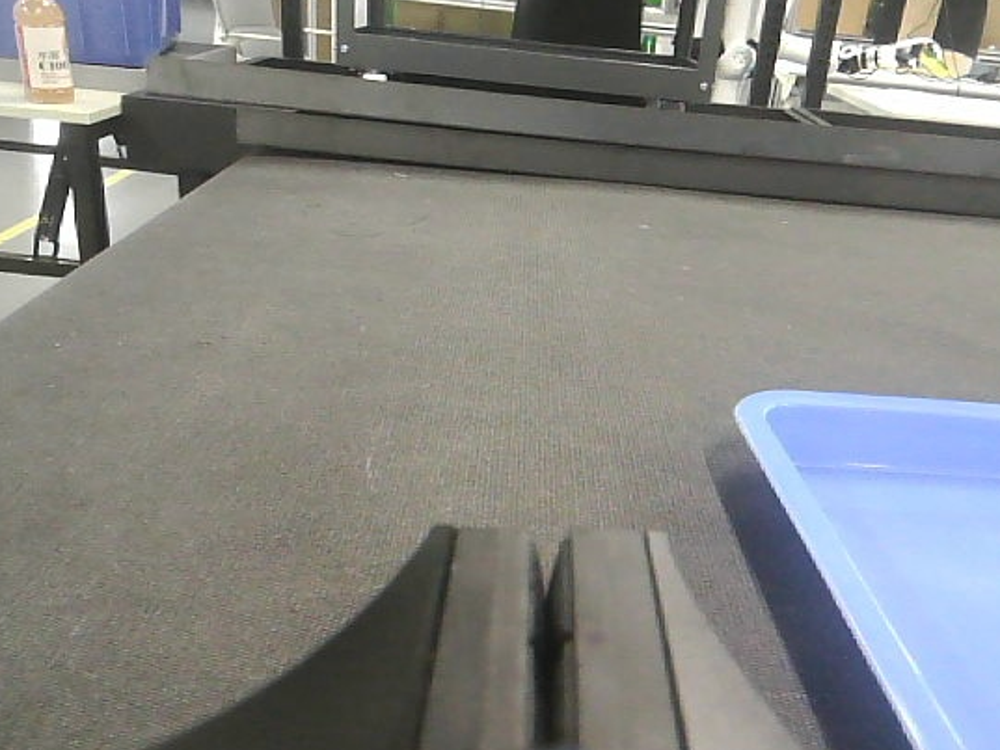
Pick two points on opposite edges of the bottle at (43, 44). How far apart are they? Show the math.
Physical size ≈ 6.2 cm
Opposite edges: (20, 48), (66, 42)
Size in the image = sqrt((66 - 20)^2 + (48 - 42)^2) = 46 px
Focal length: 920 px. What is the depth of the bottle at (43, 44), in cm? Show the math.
Distance from the camera = focal length * physical size / size in the image = 920 * 6.2 / 46 = 124.0 cm
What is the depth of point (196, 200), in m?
0.784
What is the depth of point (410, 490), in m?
0.395
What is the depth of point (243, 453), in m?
0.410
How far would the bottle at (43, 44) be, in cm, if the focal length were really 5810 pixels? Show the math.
Distance from the camera = focal length * physical size / size in the image = 5810 * 6.2 / 46 = 783.1 cm
